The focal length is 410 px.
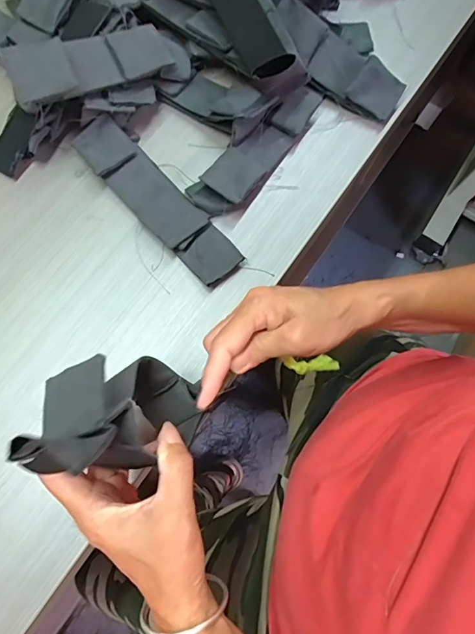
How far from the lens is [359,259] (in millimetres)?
1167

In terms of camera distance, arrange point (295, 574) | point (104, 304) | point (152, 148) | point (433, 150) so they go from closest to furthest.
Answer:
point (295, 574), point (104, 304), point (152, 148), point (433, 150)

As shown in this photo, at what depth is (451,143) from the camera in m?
1.182

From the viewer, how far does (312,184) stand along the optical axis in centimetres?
41.3

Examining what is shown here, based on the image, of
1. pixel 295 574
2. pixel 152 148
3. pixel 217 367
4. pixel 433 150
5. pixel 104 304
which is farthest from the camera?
pixel 433 150

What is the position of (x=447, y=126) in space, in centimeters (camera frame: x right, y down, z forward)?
(58.9, -53.3, 115.5)

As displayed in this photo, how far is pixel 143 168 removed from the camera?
1.296 feet

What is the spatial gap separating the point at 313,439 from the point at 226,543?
0.566 ft

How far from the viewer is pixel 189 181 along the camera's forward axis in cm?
40.5

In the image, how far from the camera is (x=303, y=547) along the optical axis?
32.2 centimetres

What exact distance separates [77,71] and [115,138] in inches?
2.39

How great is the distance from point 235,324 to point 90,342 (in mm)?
154

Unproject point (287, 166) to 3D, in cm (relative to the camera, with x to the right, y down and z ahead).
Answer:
(5.1, -15.2, 41.6)

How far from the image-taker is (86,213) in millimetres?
397

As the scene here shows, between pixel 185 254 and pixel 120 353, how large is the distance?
0.107m

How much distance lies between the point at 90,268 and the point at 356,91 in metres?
0.317

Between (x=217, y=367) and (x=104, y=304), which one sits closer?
(x=217, y=367)

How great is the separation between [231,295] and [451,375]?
203 millimetres

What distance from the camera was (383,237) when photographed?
1.210 metres

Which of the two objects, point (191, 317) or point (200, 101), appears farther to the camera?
point (200, 101)

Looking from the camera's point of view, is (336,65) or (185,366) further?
(336,65)

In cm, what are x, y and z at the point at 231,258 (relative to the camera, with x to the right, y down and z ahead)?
(-0.6, -5.4, 37.8)

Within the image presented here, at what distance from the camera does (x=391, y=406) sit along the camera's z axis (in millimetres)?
344
